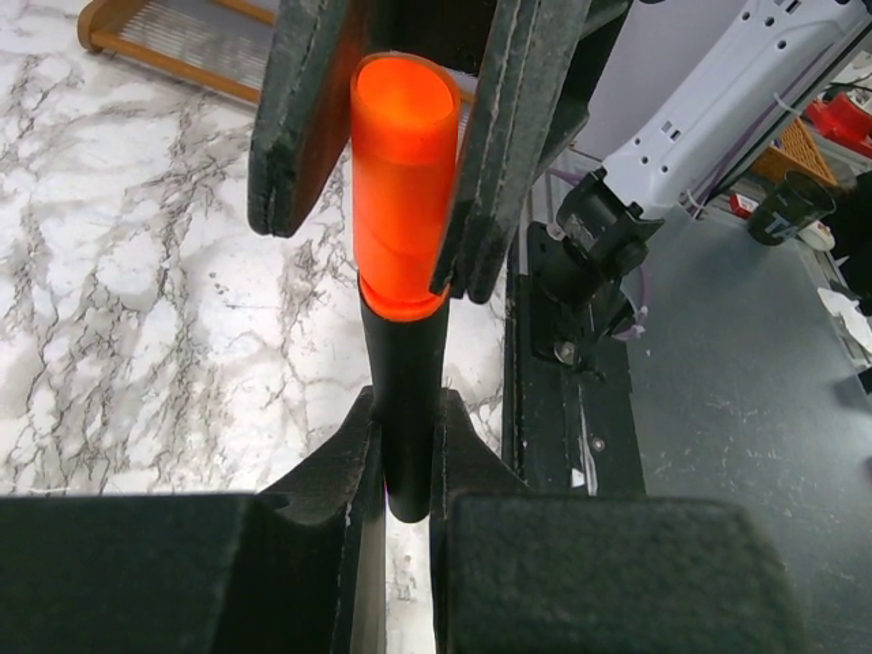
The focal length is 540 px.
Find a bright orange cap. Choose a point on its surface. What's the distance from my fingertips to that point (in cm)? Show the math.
Where the fingertips would meet: at (416, 401), depth: about 14.9 cm
Bright orange cap: at (403, 96), depth: about 7.2 cm
Ahead = object depth - fingertip depth = 7.2 - 14.9 = -7.7 cm
Right of the fingertips: about 0.2 cm
Down from the fingertips: about -5.1 cm
Straight-line distance = sqrt(ahead^2 + right^2 + down^2) = sqrt((-7.7)^2 + 0.2^2 + (-5.1)^2) = 9.2 cm
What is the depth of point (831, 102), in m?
1.234
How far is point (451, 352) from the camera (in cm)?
49.9
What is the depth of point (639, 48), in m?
0.681
